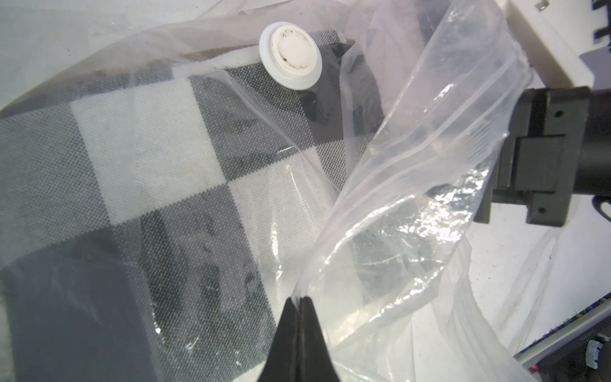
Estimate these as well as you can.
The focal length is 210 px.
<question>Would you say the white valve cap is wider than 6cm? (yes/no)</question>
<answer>No.</answer>
